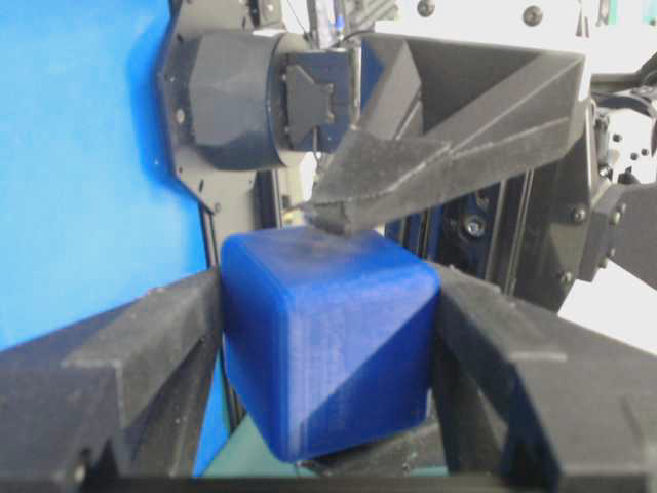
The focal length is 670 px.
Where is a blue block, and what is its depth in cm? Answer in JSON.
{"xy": [325, 338], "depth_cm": 12.5}
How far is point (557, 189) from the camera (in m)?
0.211
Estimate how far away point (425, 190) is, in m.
0.151
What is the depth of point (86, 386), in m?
0.084
